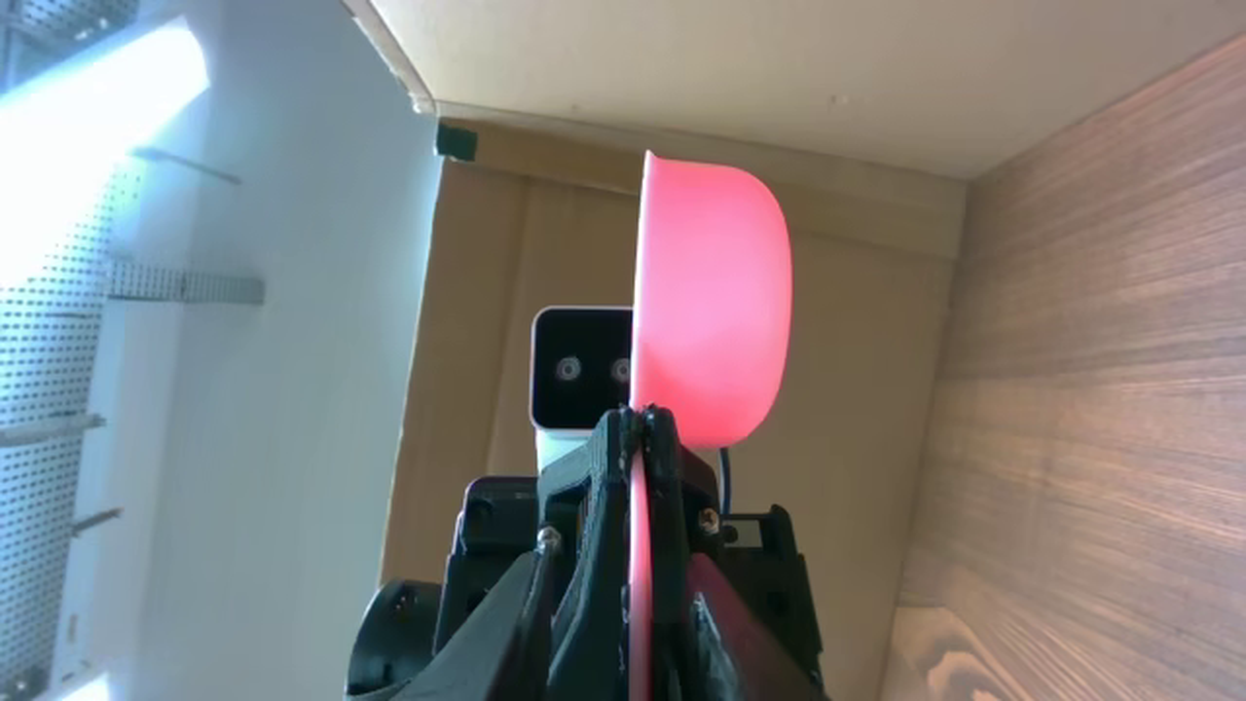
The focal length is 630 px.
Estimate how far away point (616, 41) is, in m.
0.64
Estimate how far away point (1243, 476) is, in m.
0.41
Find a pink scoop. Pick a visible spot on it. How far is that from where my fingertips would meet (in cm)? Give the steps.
Where the fingertips would meet: at (615, 581), depth: about 9.5 cm
Pink scoop: at (711, 318), depth: about 13.7 cm
Ahead = object depth - fingertip depth = 13.7 - 9.5 = 4.2 cm
Right of the fingertips: about 2.1 cm
Down from the fingertips: about -4.2 cm
Distance = sqrt(ahead^2 + right^2 + down^2) = sqrt(4.2^2 + 2.1^2 + (-4.2)^2) = 6.3 cm
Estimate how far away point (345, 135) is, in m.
2.74
